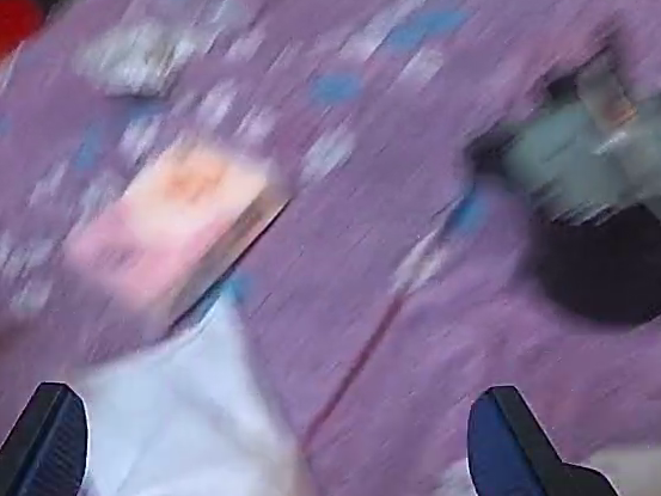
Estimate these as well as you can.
I'm curious how wide the pink tissue pack @ (x=176, y=239) is.
A. 12.7 cm
B. 5.1 cm
C. 3.3 cm
D. 8.1 cm
D

As seen in the photo, which lies farther from the camera: the pink tissue pack @ (x=176, y=239) or the black box @ (x=613, y=267)?
A. the black box
B. the pink tissue pack
B

how far is the black box @ (x=613, y=267) from the white sock @ (x=194, y=484) in real life
A. 25.9 cm
B. 13.3 cm
C. 50.4 cm
B

camera to the white sock @ (x=194, y=484) distance pls
A. 19.0 cm
B. 37.7 cm
A

